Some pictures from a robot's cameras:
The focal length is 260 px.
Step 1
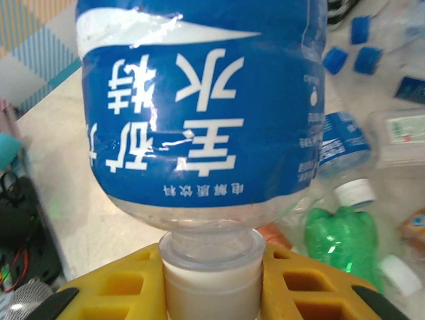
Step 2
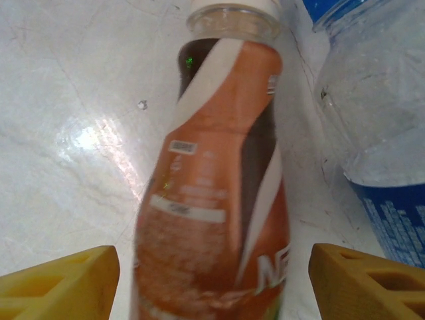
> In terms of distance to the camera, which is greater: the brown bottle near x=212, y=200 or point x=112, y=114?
Point x=112, y=114
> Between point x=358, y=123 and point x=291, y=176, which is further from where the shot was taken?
Point x=291, y=176
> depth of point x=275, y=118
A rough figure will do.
Around 12 centimeters
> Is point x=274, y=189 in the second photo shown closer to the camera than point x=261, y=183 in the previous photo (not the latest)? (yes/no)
No
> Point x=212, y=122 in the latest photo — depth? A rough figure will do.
Around 8 centimeters
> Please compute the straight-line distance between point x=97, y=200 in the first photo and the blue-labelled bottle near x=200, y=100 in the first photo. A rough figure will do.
Around 38 centimeters
